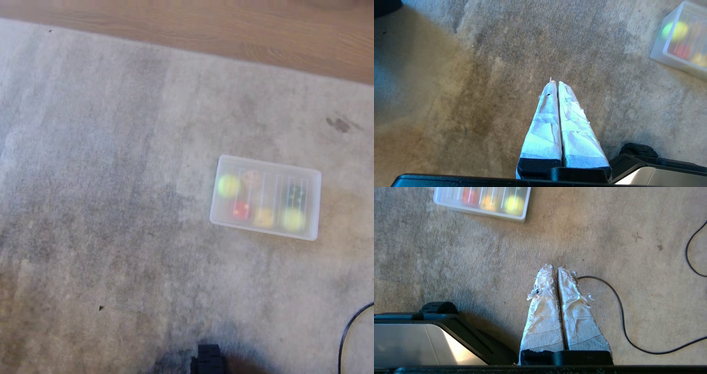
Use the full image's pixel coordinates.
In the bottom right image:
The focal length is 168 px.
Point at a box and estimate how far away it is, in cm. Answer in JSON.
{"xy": [525, 202], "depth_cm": 48.2}
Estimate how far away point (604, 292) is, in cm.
57.0
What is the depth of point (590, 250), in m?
0.56
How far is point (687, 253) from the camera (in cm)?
56.4
